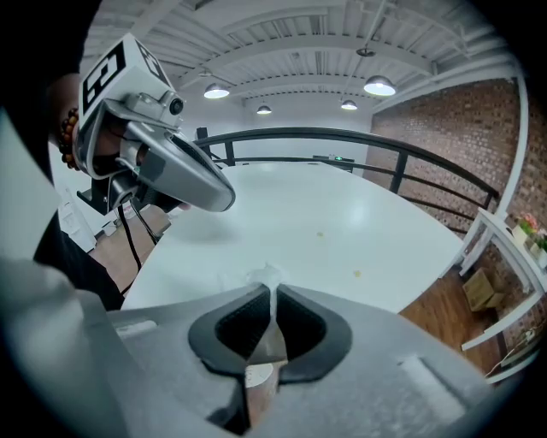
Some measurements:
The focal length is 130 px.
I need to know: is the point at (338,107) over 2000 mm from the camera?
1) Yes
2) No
1

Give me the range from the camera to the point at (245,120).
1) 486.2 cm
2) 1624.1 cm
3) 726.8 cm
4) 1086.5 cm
1

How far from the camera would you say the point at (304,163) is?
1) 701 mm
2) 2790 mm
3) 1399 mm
1

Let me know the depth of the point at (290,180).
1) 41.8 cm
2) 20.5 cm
1

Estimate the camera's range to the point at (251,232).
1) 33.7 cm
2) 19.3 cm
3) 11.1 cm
2

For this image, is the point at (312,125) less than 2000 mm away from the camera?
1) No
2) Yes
1

